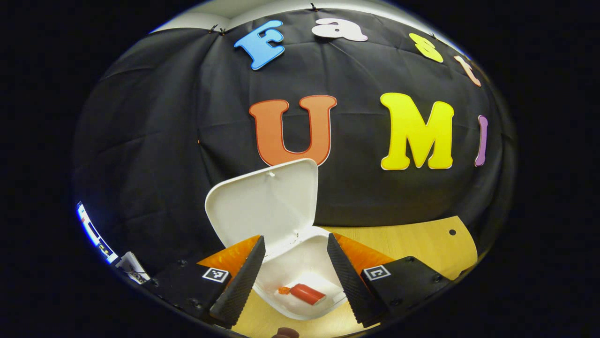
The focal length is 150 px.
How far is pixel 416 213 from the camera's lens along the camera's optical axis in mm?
494

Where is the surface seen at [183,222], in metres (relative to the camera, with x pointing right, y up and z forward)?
(-0.542, -0.270, 0.518)

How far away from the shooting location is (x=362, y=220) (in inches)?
22.41

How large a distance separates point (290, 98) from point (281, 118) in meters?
0.086

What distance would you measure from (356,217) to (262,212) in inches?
19.25

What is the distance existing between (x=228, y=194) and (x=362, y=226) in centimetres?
64.5

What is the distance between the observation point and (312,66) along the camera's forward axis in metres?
0.413

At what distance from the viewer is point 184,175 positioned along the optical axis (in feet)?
1.734

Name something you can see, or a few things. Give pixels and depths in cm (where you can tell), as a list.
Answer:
- wooden table (412, 244): 42.9 cm
- white garbage bin (304, 256)
- red pop can (307, 294)

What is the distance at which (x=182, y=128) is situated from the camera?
1.606 ft

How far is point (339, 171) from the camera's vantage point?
501 millimetres

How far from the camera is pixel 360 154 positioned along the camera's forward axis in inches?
18.33

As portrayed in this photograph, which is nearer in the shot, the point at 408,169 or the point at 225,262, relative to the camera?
the point at 225,262

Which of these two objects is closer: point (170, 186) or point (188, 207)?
point (170, 186)

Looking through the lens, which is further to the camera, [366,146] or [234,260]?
[366,146]

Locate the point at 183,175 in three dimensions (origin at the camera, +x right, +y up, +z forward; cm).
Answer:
(-50.9, -1.7, 52.5)

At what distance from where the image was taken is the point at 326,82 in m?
0.423

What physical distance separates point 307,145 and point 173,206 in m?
0.654
